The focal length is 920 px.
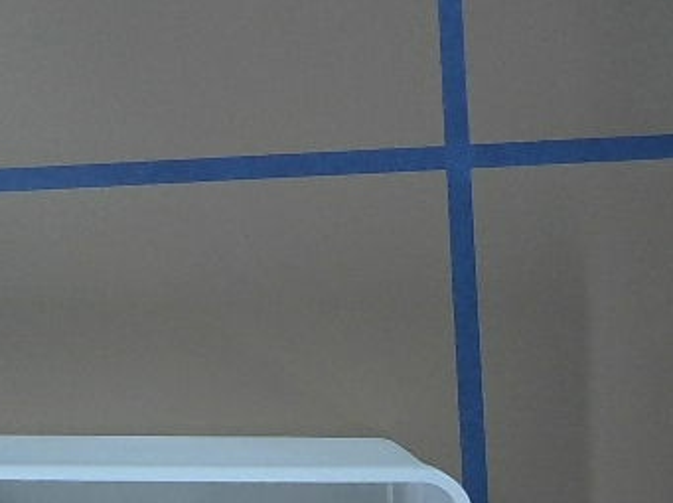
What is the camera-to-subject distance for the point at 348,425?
382 mm

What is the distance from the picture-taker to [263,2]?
38.5 cm

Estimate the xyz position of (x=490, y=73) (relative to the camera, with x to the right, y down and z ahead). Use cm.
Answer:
(6.3, -7.4, 38.6)

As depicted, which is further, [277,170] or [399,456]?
[277,170]

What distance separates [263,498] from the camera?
0.380 metres

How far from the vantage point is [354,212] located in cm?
38.4

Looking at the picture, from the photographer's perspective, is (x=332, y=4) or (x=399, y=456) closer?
(x=399, y=456)

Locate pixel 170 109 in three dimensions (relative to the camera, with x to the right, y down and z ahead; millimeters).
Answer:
(-70, -60, 383)

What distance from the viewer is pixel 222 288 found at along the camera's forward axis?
38.2 centimetres

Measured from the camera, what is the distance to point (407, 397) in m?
0.383

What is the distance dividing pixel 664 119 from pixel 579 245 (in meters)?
0.062

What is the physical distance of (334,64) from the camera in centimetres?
38.5

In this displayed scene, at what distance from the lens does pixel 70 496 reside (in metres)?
0.378

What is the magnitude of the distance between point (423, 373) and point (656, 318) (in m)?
0.096

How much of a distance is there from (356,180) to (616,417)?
143mm

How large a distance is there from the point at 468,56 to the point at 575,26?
45 mm

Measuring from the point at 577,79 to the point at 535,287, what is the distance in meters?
0.087

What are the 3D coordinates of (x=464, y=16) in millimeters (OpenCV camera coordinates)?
(53, -98, 387)

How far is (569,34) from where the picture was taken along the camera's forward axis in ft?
1.271

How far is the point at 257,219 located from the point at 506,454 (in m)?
0.140
